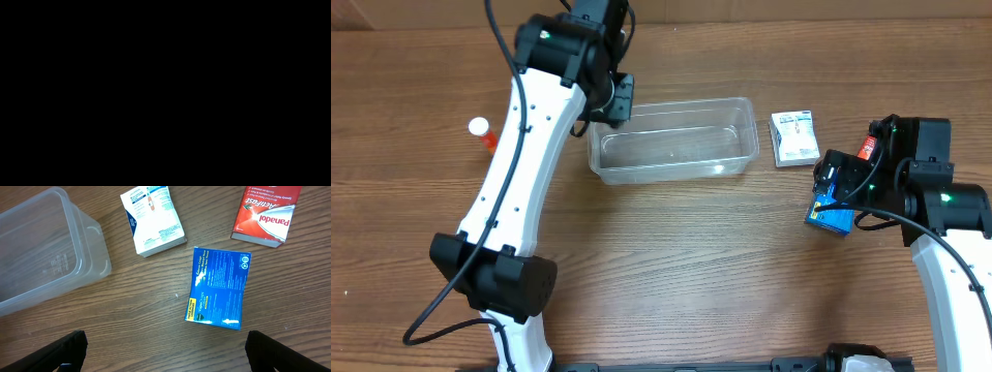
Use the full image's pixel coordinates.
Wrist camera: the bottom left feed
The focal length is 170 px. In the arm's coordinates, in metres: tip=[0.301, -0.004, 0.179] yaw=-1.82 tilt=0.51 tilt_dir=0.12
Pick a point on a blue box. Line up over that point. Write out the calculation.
Blue box: at (220, 286)
Where the gripper would land: (185, 306)
Offset right in the image: about 0.049 m
Offset up in the image: about 0.029 m
Image right, in the arm's axes = (cos(yaw), sin(yaw)) = (cos(-1.82), sin(-1.82)) = (-0.247, -0.969)
Image up, in the arm's axes = (-sin(yaw), cos(yaw)) = (0.969, -0.247)
Move = offset right * image right + offset up * image up = 0.049 * (-0.247, -0.969) + 0.029 * (0.969, -0.247) = (0.016, -0.055) m
Goal = tip + move = (0.301, -0.004) + (0.016, -0.055) = (0.317, -0.059) m
Length of the move = sqrt(0.016^2 + (-0.055)^2) = 0.057 m
Already lined up (within 0.02 m)? 0.057 >= 0.02, so no
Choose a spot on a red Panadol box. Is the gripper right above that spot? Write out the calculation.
Red Panadol box: at (266, 214)
Where the gripper would land: (185, 306)
Offset right in the image: about 0.113 m
Offset up in the image: about 0.132 m
Image right, in the arm's axes = (cos(yaw), sin(yaw)) = (cos(-1.82), sin(-1.82)) = (-0.247, -0.969)
Image up, in the arm's axes = (-sin(yaw), cos(yaw)) = (0.969, -0.247)
Move = offset right * image right + offset up * image up = 0.113 * (-0.247, -0.969) + 0.132 * (0.969, -0.247) = (0.100, -0.142) m
Goal = tip + move = (0.301, -0.004) + (0.100, -0.142) = (0.401, -0.146) m
Length of the move = sqrt(0.100^2 + (-0.142)^2) = 0.174 m
Lined up (within 0.02 m)? 0.174 >= 0.02, so no
